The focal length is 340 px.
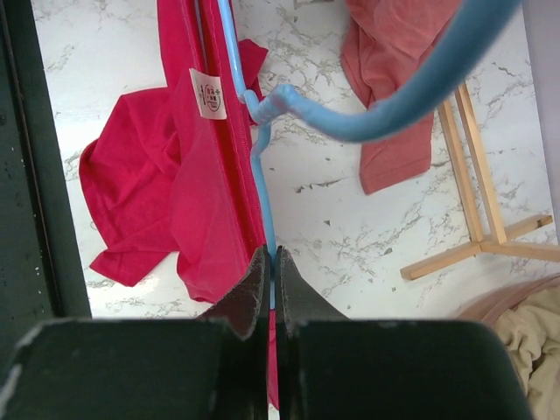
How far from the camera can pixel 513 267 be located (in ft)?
1.77

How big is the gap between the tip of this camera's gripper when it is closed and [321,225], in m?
0.31

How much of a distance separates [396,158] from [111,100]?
374mm

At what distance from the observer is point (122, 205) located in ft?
1.27

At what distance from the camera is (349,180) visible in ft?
1.53

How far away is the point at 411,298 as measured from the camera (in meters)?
0.49

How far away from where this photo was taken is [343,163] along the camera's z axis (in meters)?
0.47

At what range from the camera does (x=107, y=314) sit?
1.273 ft

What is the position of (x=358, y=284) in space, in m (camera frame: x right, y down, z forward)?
(0.109, 0.101, 0.469)

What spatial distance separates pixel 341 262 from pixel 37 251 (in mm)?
362

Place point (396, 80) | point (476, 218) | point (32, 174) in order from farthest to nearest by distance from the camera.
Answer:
point (476, 218)
point (396, 80)
point (32, 174)

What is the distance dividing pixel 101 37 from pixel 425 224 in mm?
486

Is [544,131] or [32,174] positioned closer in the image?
[32,174]

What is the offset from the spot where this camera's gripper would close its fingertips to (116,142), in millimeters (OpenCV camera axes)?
(-179, -98, 232)

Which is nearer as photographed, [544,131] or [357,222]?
[357,222]

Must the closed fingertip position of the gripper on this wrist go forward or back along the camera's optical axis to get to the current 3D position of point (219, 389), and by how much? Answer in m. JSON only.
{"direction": "back", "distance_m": 0.113}

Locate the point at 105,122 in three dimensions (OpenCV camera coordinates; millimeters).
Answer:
(-199, -102, 391)

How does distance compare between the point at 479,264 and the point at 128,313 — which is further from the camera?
the point at 479,264

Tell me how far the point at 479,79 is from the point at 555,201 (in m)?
0.24

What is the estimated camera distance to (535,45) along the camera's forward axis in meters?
0.55

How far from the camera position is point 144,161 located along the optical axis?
0.39m

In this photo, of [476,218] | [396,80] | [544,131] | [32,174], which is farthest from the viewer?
[544,131]

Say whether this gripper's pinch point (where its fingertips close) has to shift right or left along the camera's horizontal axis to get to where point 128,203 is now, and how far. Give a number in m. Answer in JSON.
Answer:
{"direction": "left", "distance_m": 0.170}

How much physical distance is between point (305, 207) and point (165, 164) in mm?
183

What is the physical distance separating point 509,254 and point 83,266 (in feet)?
1.75

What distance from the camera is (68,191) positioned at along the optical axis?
38.0 cm

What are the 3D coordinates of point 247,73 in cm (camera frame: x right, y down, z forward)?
(-3.7, -16.2, 40.4)
